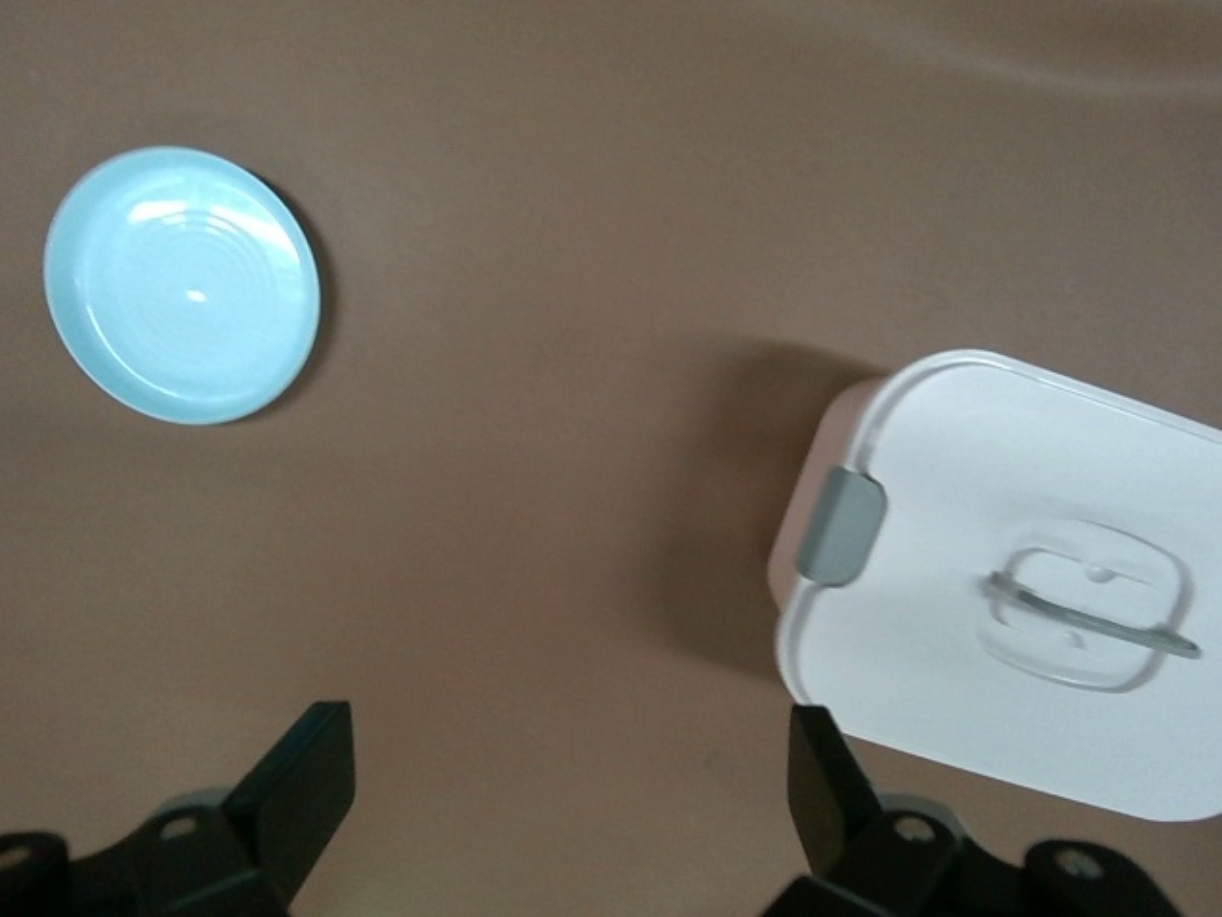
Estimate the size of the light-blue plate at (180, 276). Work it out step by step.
Physical size ≈ 18.9 cm
Opposite edges: (79, 182), (285, 389)
Apparent size = √((285 − 79)² + (389 − 182)²) = 292 px
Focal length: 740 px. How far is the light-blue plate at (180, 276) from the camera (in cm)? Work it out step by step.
Depth = focal length × physical size / apparent size = 740 × 18.9 / 292 = 47.9 cm
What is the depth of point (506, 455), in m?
0.555
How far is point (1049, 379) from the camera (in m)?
0.407
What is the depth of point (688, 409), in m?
0.553
